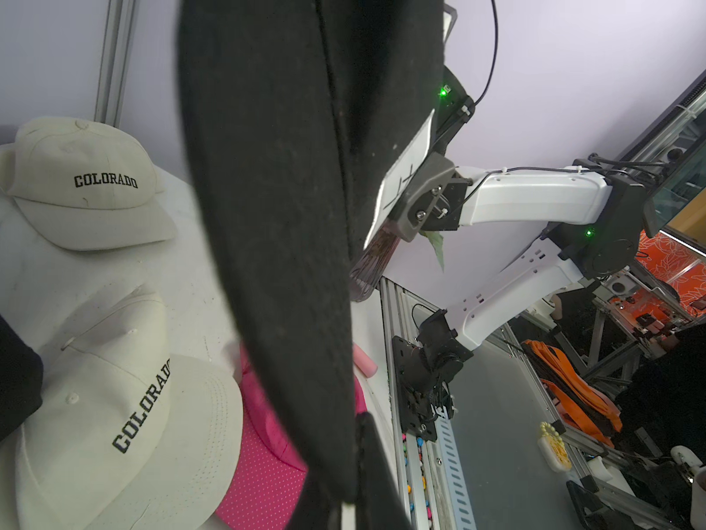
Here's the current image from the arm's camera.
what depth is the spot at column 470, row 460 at Looks like 53.6 centimeters.
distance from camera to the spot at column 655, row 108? Estimated at 62.0 centimeters.
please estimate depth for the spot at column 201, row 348 I'd estimate 40.2 centimeters.
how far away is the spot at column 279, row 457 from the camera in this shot Roughly 33.1 centimeters from the viewpoint.
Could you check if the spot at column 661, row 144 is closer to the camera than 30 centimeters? no
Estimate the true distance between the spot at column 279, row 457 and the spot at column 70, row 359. Looks like 22.4 centimeters.
